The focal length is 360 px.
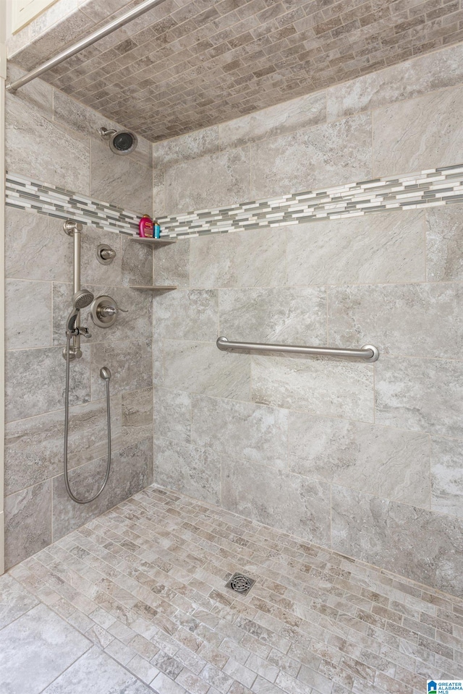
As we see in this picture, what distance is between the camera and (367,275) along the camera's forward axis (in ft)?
5.07

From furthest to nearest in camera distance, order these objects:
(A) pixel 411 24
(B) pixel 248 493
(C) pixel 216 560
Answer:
(B) pixel 248 493 > (C) pixel 216 560 > (A) pixel 411 24

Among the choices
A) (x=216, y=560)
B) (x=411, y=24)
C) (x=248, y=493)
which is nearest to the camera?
(x=411, y=24)

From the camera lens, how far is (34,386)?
160 cm

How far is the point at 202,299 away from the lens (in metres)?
2.01

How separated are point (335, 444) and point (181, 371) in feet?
3.13

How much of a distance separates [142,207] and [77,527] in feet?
5.82

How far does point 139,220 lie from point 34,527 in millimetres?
1667

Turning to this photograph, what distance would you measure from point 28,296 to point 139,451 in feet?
3.56

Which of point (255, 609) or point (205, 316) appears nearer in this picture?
point (255, 609)

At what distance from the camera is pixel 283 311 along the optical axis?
175 centimetres

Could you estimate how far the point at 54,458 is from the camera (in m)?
1.69

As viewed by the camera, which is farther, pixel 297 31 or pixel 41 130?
pixel 41 130

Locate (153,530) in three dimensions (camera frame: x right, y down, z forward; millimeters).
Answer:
(-392, 920, 1802)

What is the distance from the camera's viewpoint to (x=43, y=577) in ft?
4.84

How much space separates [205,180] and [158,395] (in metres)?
1.28

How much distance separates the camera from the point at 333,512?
166 cm

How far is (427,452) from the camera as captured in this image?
144 centimetres

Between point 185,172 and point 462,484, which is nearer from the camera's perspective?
point 462,484

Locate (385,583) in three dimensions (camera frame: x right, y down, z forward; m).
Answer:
(0.63, 0.96, 1.47)

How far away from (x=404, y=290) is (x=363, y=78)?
92cm

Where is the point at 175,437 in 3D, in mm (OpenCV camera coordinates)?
(-337, 541, 2168)

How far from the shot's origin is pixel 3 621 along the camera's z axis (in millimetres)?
1273
